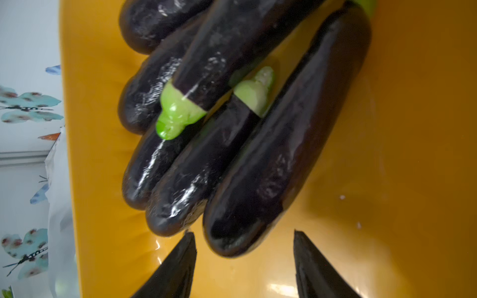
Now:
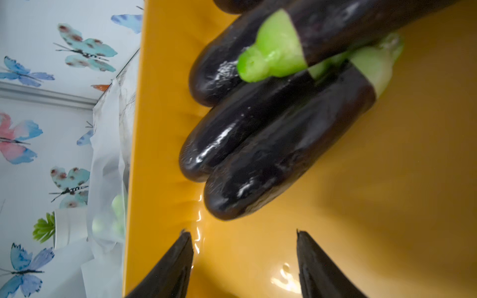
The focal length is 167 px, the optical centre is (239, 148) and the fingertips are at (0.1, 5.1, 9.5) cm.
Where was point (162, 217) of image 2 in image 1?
[118, 255]
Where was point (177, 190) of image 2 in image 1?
[130, 224]
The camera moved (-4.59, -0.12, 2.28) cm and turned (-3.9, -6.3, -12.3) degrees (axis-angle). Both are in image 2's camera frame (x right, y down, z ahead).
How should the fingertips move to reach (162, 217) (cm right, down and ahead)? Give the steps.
Same point in image 1: (118, 255)
Lens distortion: small
Without the rotation = (118, 255) rotated by (3.9, 6.3, 12.3) degrees = (131, 210)
Disparity in x = 131 − 162 = -31 px
Pixels from centre = 131 − 239 = -108 px
Depth = (focal length × move right − pixels from centre × move ahead) ÷ disparity = (167 × (-4.59) − (-108) × 2.28) ÷ (-31) = (-766.53 − (-246.24)) ÷ (-31) = -520.29 ÷ (-31) = 16.8 cm
Right of the camera ≈ -7.8 cm
Down from the camera ≈ 6.5 cm
From the fingertips = (right, down, depth) − fingertips = (-7.8, 6.5, 16.8) − (0.1, 5.1, 9.5) = (-7.9, 1.4, 7.3) cm
Is that point where the fingertips would close? no
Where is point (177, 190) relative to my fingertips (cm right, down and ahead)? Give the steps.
Same point in image 1: (130, 224)
Lens distortion: small
Without the rotation = (130, 224) rotated by (3.9, 6.3, 12.3) degrees = (145, 186)
Disparity in x = 145 − 177 = -32 px
Pixels from centre = 145 − 239 = -94 px
Depth = (focal length × move right − pixels from centre × move ahead) ÷ disparity = (167 × (-4.59) − (-94) × 2.28) ÷ (-32) = (-766.53 − (-214.32)) ÷ (-32) = -552.21 ÷ (-32) = 17.3 cm
Right of the camera ≈ -6.5 cm
Down from the camera ≈ 4.1 cm
From the fingertips = (right, down, depth) − fingertips = (-6.5, 4.1, 17.3) − (0.1, 5.1, 9.5) = (-6.6, -1.0, 7.8) cm
Is that point where the fingertips would close? no
